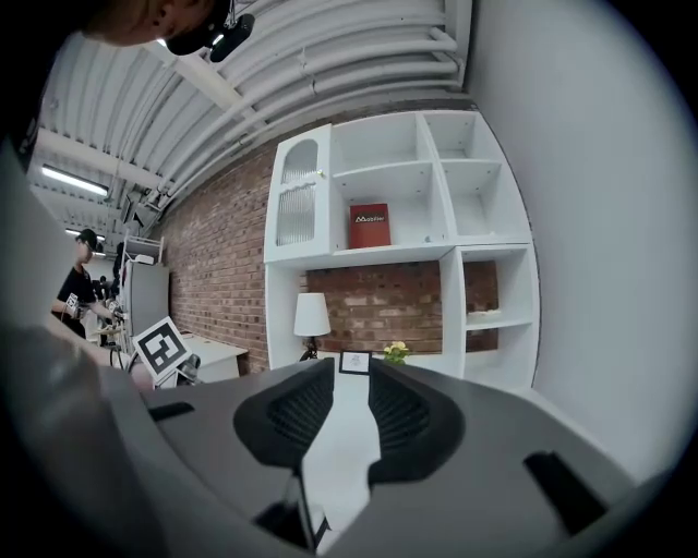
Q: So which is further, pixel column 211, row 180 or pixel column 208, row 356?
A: pixel column 211, row 180
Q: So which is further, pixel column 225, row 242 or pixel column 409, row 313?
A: pixel column 225, row 242
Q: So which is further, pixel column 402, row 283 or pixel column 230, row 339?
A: pixel column 230, row 339
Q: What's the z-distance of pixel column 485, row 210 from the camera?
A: 61.0 centimeters
